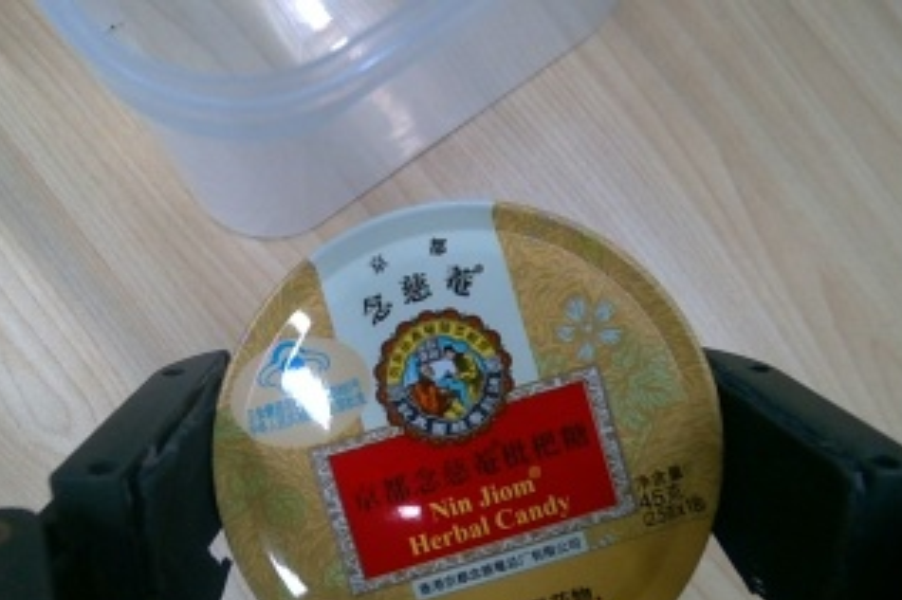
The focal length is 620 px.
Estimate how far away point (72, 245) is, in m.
0.193
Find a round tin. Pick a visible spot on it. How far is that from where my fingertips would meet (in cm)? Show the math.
Where the fingertips would meet: pixel (451, 388), depth ≈ 11.2 cm
Round tin: pixel (468, 425), depth ≈ 7.9 cm
Forward = object depth - fingertip depth = 7.9 - 11.2 = -3.3 cm
Right of the fingertips ≈ -0.1 cm
Down from the fingertips ≈ 0.2 cm
Distance = √(forward² + right² + down²) = √((-3.3)² + (-0.1)² + 0.2²) = 3.3 cm
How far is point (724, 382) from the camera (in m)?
0.085
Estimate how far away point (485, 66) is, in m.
0.219
